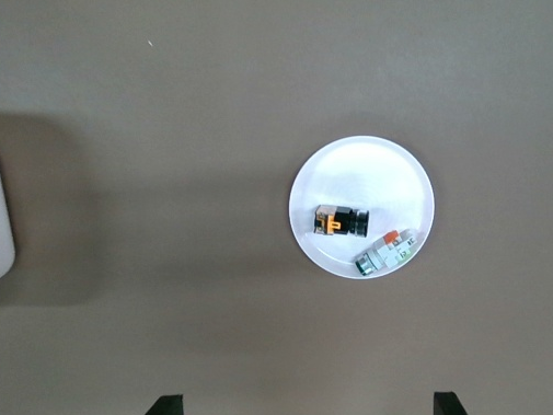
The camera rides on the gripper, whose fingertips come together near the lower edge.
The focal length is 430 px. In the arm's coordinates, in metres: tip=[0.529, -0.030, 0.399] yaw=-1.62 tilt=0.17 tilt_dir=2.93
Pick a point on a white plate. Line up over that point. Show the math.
White plate: pixel (367, 173)
Going straight down, the gripper lands at: (332, 211)
Offset right in the picture: about 0.045 m
Offset up in the picture: about 0.043 m
Picture right, in the arm's axes = (cos(yaw), sin(yaw)) = (cos(-1.62), sin(-1.62)) = (-0.049, -0.999)
Picture up, in the arm's axes = (-sin(yaw), cos(yaw)) = (0.999, -0.049)
Move = offset right * picture right + offset up * picture up = 0.045 * (-0.049, -0.999) + 0.043 * (0.999, -0.049) = (0.041, -0.047) m
New position = tip + move = (0.529, -0.030) + (0.041, -0.047) = (0.570, -0.077) m
Distance to move = sqrt(0.041^2 + (-0.047)^2) = 0.062 m
Lined up to begin with (within 0.02 m)? 0.062 >= 0.02, so no
